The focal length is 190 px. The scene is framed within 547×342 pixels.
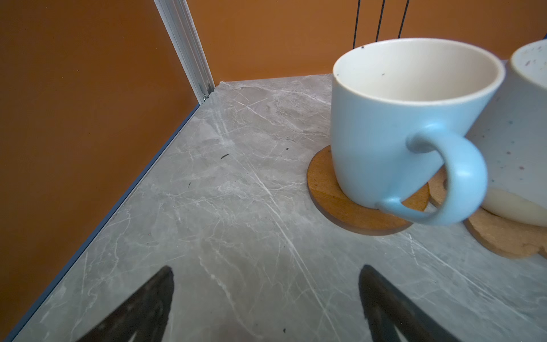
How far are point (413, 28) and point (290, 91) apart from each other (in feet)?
0.755

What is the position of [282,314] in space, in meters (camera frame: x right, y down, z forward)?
(0.011, 0.102, 0.142)

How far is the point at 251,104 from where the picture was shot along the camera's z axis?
35.9cm

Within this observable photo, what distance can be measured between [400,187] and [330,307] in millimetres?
95

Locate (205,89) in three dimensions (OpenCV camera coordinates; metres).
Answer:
(-0.153, -0.182, 0.479)

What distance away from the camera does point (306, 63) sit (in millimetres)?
406

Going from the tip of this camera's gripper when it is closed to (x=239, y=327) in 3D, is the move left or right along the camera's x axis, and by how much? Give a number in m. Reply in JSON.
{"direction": "left", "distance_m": 0.019}

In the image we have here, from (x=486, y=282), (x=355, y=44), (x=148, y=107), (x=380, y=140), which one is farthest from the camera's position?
(x=355, y=44)

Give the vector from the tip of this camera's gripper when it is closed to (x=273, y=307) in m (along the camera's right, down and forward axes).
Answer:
(0.006, 0.048, 0.052)

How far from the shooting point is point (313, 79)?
37.9 centimetres

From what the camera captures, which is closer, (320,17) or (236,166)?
(236,166)

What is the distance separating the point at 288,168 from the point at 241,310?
0.142m

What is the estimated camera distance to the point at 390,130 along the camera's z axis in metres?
0.102

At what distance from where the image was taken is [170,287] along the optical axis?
3.66 inches

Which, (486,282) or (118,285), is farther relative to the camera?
(118,285)

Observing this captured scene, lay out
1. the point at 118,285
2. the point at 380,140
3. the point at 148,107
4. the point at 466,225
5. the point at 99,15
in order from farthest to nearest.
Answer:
the point at 148,107
the point at 99,15
the point at 118,285
the point at 466,225
the point at 380,140

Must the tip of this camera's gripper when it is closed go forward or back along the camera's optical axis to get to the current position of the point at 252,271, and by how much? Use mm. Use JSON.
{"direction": "forward", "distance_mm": 71}

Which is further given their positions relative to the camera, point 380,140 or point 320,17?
point 320,17

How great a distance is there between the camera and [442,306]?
129 millimetres

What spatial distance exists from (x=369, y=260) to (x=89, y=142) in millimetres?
336

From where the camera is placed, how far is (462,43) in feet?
0.386

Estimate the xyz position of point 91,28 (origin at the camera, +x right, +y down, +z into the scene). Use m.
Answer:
(-0.230, -0.170, 0.252)

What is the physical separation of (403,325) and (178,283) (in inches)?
6.64

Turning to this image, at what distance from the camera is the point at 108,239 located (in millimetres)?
214

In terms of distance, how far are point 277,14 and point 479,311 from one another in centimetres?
44.3

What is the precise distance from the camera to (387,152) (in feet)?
0.365

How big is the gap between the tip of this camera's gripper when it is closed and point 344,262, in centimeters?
9.3
